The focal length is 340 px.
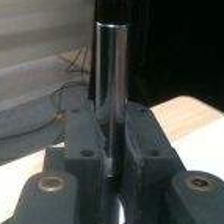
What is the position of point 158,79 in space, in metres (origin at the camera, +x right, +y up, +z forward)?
(0.198, 0.143, 1.502)

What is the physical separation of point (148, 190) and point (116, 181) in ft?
0.059

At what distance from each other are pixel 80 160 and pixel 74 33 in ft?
5.882

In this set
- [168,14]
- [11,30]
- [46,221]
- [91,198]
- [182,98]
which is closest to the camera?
[46,221]

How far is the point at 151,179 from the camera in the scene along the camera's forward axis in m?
0.078

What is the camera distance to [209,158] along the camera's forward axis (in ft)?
1.572

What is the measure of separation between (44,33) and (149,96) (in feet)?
1.958

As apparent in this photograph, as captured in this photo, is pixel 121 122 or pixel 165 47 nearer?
pixel 121 122

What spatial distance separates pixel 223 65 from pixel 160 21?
332 millimetres

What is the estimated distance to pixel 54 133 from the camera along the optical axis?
5.407 ft

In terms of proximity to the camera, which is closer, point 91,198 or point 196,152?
point 91,198

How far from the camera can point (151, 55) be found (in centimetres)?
150.4

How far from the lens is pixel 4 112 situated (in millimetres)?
1727

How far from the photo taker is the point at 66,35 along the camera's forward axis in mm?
1764

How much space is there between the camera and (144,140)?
8.5cm

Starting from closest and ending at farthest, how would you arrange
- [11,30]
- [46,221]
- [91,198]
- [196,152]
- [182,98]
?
[46,221] < [91,198] < [196,152] < [182,98] < [11,30]

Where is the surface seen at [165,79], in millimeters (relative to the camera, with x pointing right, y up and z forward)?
(220, 140, 1473)

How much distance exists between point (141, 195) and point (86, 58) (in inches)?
80.67

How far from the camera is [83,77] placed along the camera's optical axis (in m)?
2.150

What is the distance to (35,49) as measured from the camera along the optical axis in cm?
165.1

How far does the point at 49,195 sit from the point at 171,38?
1377mm

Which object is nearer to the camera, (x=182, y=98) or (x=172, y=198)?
(x=172, y=198)

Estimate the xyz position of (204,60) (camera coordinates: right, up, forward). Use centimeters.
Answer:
(33.2, 18.9, 128.3)
